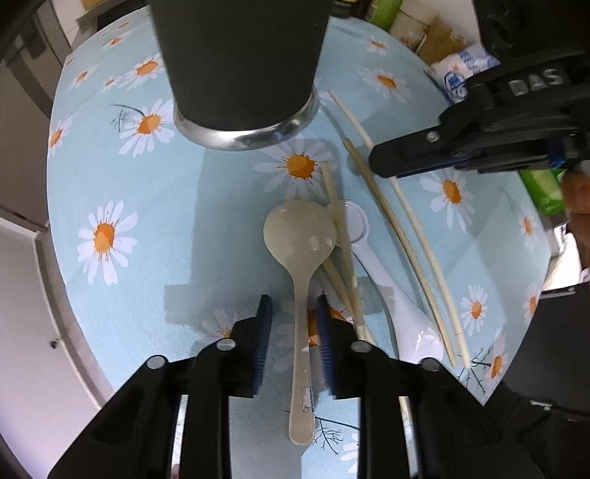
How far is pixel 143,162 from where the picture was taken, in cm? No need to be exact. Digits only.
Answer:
14
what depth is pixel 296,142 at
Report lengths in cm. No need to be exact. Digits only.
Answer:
16
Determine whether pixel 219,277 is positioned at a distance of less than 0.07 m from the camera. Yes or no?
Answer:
No
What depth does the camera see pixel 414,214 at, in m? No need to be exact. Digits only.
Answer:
0.16
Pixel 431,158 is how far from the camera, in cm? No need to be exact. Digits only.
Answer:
9
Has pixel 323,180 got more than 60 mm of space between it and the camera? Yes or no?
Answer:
Yes
